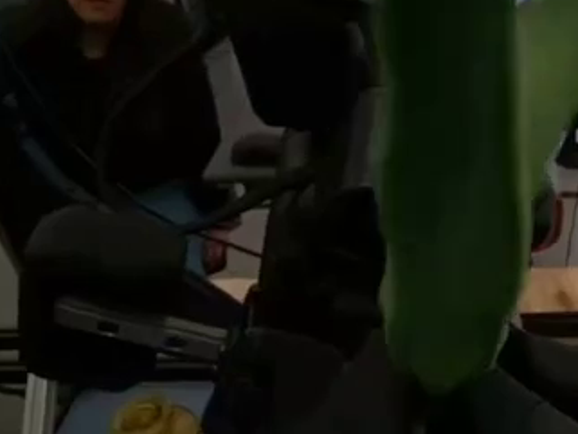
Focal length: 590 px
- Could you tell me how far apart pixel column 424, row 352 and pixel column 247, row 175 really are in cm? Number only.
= 81.9
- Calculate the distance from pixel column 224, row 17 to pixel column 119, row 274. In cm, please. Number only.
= 9.0
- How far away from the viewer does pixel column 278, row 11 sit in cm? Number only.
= 20.1
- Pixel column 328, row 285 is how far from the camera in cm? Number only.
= 19.2
